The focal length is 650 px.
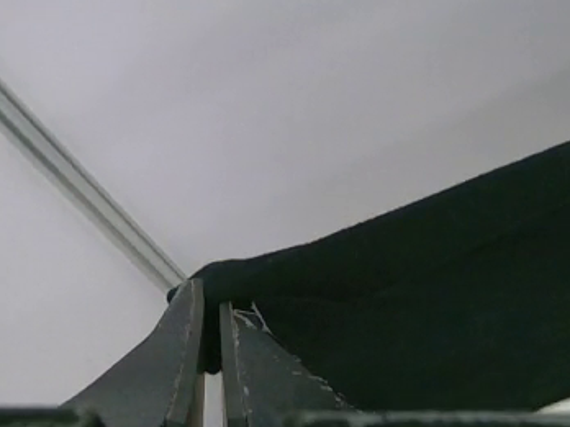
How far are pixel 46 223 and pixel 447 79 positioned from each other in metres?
0.467

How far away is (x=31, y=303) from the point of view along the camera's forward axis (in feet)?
1.874

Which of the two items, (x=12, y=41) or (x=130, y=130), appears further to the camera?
(x=130, y=130)

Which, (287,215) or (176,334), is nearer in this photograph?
(176,334)

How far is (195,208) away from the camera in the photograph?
0.815m

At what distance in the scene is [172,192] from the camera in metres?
0.793

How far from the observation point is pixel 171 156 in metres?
0.755

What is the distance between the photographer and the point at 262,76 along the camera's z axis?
70.2cm

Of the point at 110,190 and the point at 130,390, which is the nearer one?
the point at 130,390

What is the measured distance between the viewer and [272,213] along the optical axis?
84.2 cm

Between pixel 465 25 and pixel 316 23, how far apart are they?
16.1cm

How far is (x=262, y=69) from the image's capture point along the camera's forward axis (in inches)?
27.40

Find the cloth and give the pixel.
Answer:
[511,288]

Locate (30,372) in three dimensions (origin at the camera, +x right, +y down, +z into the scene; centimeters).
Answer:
(-21.9, 13.7, 53.3)

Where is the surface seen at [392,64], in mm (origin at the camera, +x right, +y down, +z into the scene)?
(116, -163, 719)

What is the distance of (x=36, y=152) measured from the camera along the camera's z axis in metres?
0.673

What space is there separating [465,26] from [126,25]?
1.169ft

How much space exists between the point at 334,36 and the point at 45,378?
1.459 feet
